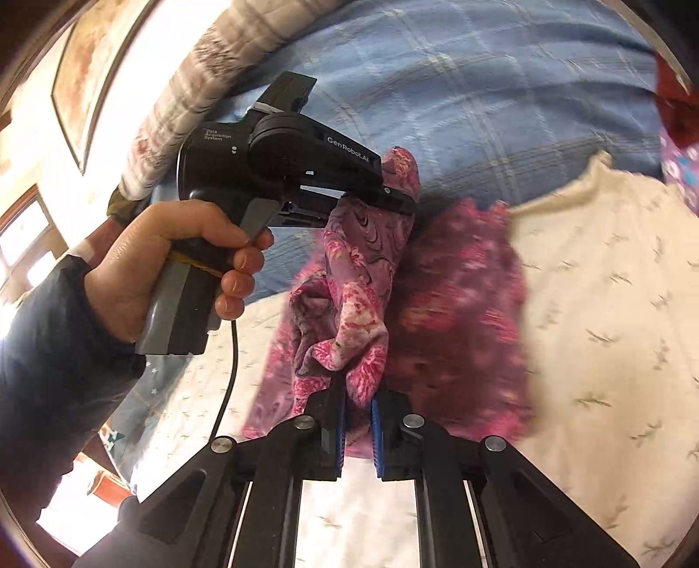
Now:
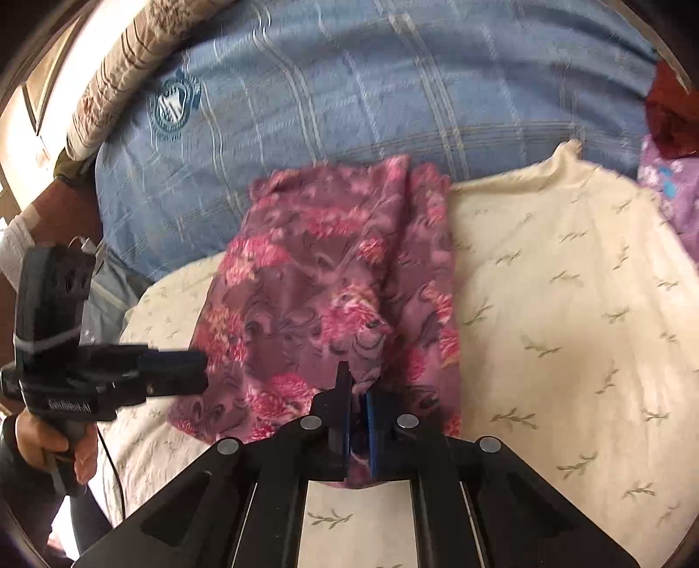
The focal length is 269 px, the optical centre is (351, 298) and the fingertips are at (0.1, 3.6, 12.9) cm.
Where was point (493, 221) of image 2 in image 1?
[548, 238]
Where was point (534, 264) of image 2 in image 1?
[587, 268]
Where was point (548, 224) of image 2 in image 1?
[594, 233]
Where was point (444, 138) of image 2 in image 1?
[496, 167]
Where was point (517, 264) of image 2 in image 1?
[574, 271]
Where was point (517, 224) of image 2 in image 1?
[568, 237]
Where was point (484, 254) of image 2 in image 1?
[545, 266]
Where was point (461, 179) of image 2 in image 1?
[514, 203]
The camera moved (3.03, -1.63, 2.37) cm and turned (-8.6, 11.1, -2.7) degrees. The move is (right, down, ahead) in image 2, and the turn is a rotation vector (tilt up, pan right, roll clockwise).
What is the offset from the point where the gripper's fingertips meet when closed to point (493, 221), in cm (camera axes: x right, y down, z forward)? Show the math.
In image 1: (548, 238)
Lens distortion: too large to triangulate
Depth ≈ 20.9 cm
Right of the camera ≈ 12.8 cm
Down from the camera ≈ -6.9 cm
Offset = (right, down, depth) - fingertips = (12.8, -6.9, 20.9) - (0.1, 3.6, 12.9) = (12.7, -10.5, 8.0) cm
Between the fingers? no
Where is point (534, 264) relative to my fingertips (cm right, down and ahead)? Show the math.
In image 1: (587, 268)
Lens distortion: too large to triangulate
Depth ≈ 16.3 cm
Right of the camera ≈ 13.4 cm
Down from the camera ≈ -2.6 cm
Offset = (right, down, depth) - fingertips = (13.4, -2.6, 16.3) - (0.1, 3.6, 12.9) = (13.3, -6.2, 3.4) cm
Between the fingers? no
